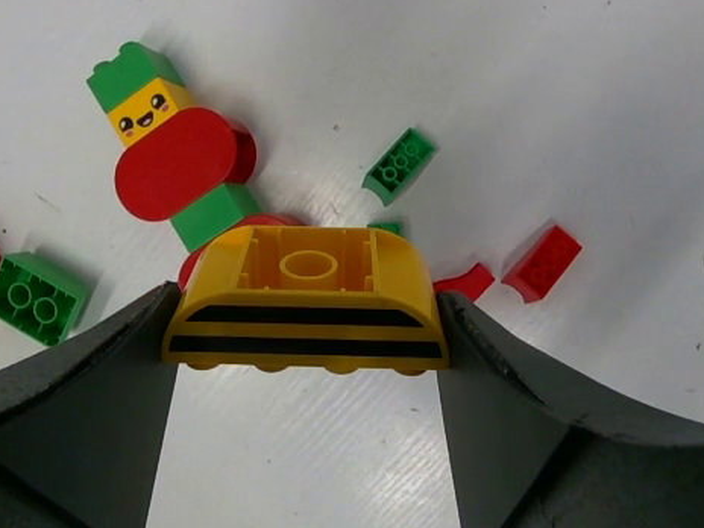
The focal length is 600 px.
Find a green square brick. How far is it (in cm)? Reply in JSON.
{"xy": [217, 210], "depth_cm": 26.8}
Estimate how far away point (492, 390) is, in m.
0.09
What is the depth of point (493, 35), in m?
0.27
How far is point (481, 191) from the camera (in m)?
0.28
